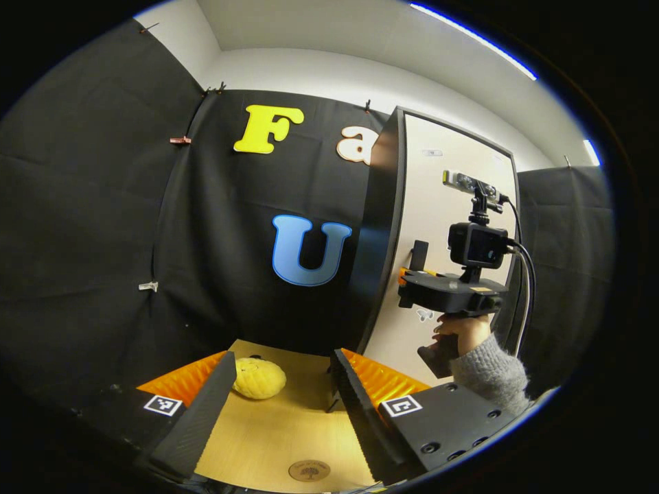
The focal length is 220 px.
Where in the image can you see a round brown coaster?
[308, 471]

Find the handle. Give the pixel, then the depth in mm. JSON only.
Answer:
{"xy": [421, 253], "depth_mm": 410}

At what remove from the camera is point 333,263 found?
89.0 centimetres

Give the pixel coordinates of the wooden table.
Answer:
(272,433)

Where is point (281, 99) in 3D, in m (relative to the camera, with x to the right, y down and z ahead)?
(-0.182, -0.820, 0.826)

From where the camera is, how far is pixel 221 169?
0.793 m

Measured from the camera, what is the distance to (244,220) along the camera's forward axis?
83.5 centimetres

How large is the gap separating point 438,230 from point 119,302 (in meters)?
1.020

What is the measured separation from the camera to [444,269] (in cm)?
43.1

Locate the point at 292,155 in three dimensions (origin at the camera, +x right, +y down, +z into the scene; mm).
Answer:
(-140, -443, 852)

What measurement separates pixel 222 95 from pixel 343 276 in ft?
3.841

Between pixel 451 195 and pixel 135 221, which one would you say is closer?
pixel 451 195

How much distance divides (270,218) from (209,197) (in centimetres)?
27.5

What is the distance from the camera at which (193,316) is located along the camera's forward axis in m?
0.820

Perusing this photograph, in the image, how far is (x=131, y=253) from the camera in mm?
561

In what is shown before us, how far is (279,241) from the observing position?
2.834 feet

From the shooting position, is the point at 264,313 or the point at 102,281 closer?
the point at 102,281

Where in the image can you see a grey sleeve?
(489, 370)

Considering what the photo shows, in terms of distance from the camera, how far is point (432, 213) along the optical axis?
1.395ft

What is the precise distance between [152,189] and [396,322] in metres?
0.955

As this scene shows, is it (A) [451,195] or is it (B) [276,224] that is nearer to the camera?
(A) [451,195]
